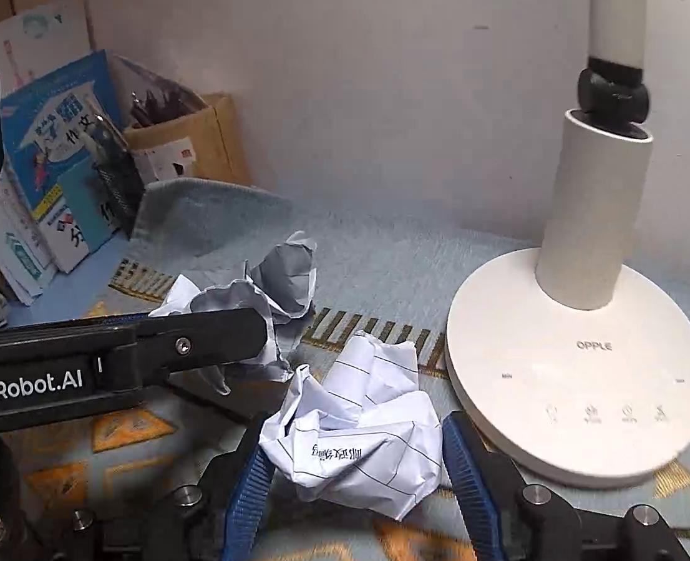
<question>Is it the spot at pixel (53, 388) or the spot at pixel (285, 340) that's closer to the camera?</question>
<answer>the spot at pixel (53, 388)</answer>
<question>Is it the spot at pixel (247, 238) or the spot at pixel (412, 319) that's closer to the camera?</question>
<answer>the spot at pixel (412, 319)</answer>
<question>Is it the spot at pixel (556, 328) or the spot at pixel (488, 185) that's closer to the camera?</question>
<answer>the spot at pixel (556, 328)</answer>
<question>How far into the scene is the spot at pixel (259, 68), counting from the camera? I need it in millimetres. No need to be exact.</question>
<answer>272mm</answer>
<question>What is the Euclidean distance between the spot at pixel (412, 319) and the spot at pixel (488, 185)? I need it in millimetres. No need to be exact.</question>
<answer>114mm</answer>
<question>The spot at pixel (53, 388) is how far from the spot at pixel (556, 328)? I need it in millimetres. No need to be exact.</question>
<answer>209mm</answer>
